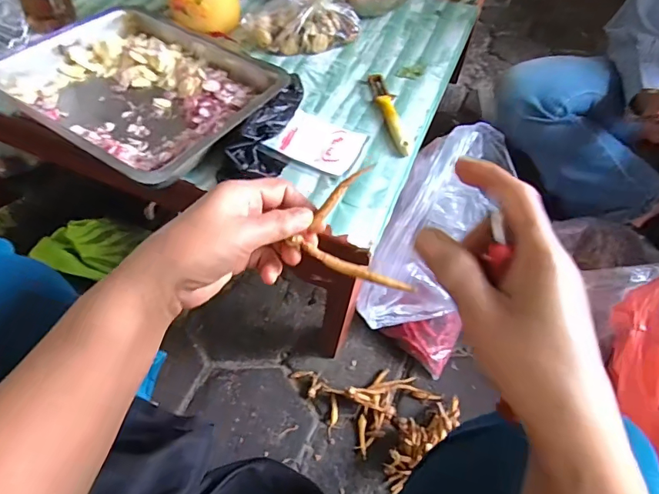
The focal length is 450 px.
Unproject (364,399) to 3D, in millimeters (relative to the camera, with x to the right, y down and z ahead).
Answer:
(56, 248, 729)

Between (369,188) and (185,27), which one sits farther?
(185,27)

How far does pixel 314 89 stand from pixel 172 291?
0.480m

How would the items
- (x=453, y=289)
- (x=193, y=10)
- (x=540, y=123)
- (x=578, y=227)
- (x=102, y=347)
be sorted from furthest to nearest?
(x=578, y=227) → (x=540, y=123) → (x=193, y=10) → (x=102, y=347) → (x=453, y=289)

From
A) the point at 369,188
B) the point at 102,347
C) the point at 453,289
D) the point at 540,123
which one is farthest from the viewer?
the point at 540,123

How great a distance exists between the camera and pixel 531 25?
1526 mm

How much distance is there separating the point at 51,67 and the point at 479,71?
44.54 inches

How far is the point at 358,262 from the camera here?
520 millimetres

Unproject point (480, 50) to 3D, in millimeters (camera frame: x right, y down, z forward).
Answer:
(463, -607, 1400)

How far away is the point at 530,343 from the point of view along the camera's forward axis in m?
0.211

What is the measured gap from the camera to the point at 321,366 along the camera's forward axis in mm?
781

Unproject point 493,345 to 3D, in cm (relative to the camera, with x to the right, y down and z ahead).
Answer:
(8.0, 4.8, 22.1)

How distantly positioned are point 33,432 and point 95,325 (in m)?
0.068

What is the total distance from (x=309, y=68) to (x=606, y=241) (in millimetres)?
706

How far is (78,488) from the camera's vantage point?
283 millimetres

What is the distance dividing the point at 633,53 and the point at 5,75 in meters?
1.020

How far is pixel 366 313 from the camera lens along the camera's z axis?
0.679 m

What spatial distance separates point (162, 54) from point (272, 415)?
1.907 ft

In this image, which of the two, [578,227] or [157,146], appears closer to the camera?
[157,146]

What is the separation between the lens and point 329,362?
790 mm

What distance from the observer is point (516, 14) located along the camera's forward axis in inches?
61.61

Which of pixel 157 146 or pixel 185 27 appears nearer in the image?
pixel 157 146

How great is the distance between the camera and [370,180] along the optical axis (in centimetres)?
57.1
